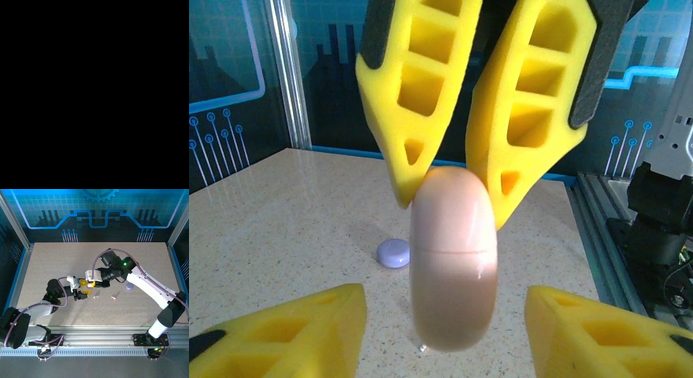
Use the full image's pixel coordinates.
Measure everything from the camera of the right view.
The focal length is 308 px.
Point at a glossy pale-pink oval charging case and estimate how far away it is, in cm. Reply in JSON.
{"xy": [452, 268], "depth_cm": 7.2}
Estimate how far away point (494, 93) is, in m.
0.078
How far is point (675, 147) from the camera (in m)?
0.354
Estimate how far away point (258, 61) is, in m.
0.690
